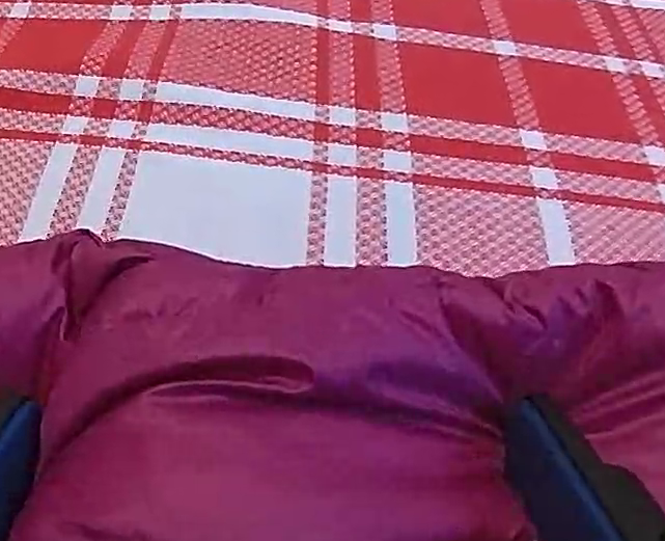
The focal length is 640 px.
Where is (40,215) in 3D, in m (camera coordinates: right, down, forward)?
(-0.070, -0.013, 0.143)

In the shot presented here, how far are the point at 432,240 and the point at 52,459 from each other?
0.308 ft

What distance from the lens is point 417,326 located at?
108 mm

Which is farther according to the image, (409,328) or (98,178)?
(98,178)

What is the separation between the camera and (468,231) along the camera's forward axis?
148mm

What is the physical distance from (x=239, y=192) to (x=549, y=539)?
0.103 m

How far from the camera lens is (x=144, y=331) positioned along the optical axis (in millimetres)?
103

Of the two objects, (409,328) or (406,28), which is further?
(406,28)

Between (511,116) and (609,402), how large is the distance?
9.2 centimetres

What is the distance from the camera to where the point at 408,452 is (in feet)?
0.323

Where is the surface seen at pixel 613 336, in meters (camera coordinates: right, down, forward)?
(0.052, 0.013, 0.109)

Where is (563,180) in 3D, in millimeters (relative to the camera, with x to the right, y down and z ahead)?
(61, -23, 158)

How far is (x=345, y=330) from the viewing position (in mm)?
104

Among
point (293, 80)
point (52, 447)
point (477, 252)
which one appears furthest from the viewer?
point (293, 80)

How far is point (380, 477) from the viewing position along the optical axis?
0.095m

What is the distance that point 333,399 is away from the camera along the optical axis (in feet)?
0.324

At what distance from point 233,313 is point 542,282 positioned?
2.26 inches

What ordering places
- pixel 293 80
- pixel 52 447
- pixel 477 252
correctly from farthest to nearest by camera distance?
pixel 293 80, pixel 477 252, pixel 52 447

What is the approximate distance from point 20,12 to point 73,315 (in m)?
0.143

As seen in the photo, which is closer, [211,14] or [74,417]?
[74,417]

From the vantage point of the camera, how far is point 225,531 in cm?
8.5

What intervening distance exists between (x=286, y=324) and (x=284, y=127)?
76mm

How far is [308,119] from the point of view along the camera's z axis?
166mm
